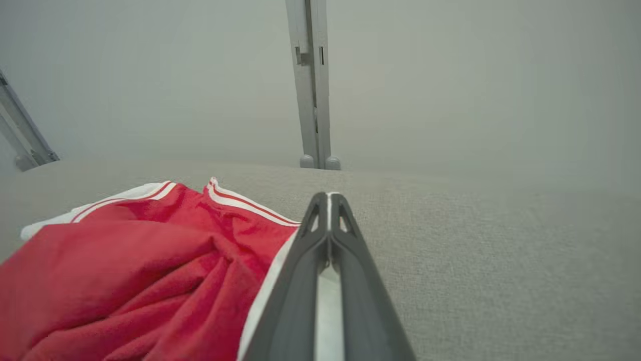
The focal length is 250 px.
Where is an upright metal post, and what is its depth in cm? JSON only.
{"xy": [309, 86], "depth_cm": 57.7}
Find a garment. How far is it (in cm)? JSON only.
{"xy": [124, 260], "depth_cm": 15.0}
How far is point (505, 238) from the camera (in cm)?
23.4
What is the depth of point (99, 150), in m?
0.82
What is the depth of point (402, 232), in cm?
24.7
